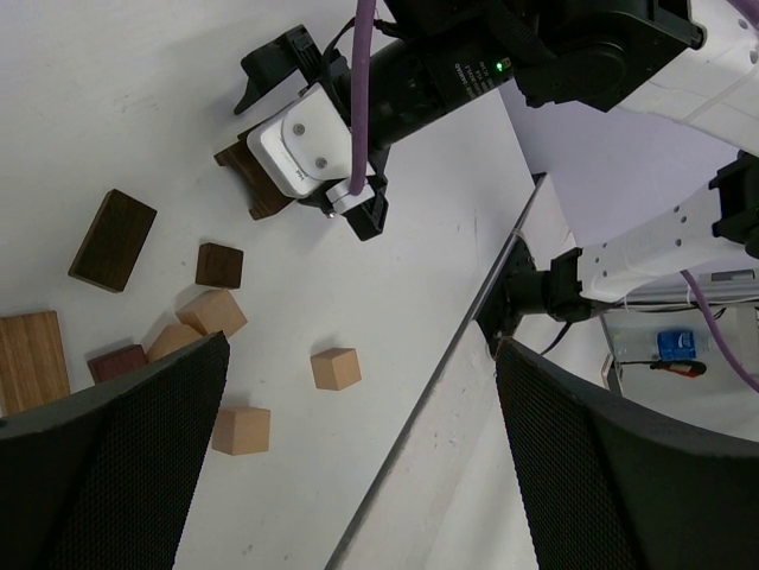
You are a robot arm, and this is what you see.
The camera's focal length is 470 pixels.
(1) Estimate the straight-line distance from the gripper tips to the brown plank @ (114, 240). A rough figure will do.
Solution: 8 in
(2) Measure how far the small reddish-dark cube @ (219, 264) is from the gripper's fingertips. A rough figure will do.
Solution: 9 in
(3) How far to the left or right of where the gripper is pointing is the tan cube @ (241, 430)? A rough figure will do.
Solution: 4 in left
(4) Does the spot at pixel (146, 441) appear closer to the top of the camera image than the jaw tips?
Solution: no
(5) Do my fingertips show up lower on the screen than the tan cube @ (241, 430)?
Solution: no
